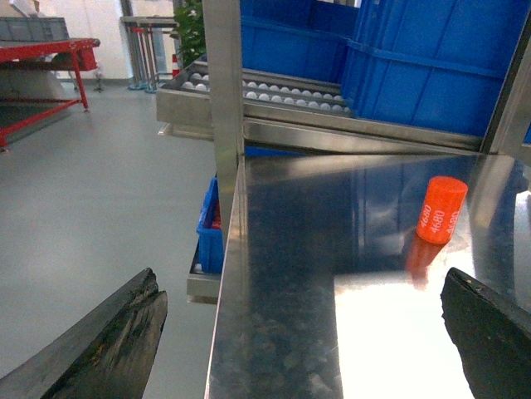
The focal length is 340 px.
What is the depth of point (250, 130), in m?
0.736
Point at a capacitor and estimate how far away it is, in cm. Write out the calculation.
Pixel: (440, 210)
Endpoints: (429, 243), (451, 177)
Apparent size = sqrt((451 - 429)^2 + (243 - 177)^2) = 70 px
Physical size ≈ 9.5 cm
Distance from the camera = focal length * physical size / apparent size = 340 * 9.5 / 70 = 46.1 cm
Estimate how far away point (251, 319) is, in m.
0.349
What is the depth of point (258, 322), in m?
0.345
